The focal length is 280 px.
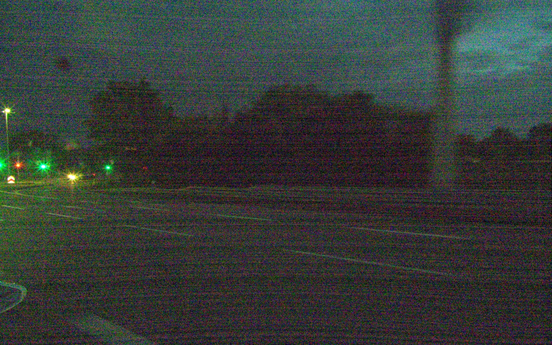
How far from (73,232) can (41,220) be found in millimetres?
3506

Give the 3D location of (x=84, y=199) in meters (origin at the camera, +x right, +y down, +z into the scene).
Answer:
(-12.91, 1.40, 18.98)

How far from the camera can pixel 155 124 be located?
3591cm

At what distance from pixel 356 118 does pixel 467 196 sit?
7.13m

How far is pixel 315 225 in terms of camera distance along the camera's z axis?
9.29 m

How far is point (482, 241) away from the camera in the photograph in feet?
23.2

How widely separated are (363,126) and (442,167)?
16.0ft

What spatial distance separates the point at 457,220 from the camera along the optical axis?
438 inches

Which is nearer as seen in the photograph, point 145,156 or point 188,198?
point 188,198

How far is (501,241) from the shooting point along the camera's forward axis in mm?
7099

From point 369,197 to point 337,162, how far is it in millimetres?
4818

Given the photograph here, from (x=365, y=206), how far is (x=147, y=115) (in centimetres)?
2911

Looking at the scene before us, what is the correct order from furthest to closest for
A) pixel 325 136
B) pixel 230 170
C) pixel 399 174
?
pixel 230 170 > pixel 325 136 > pixel 399 174

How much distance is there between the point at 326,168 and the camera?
17357 mm

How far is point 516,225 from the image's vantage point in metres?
10.0

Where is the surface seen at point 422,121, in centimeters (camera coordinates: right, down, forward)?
(744, -277, 1434)

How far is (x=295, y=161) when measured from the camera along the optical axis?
60.8ft

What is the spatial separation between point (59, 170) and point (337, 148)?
72.4 metres

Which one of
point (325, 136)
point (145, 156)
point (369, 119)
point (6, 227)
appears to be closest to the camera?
point (6, 227)

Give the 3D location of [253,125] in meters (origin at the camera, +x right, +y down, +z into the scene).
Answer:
(-1.73, -3.79, 21.36)

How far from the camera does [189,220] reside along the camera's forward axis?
10.2 metres

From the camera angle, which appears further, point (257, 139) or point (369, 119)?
point (257, 139)

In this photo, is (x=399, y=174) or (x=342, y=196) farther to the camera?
(x=399, y=174)
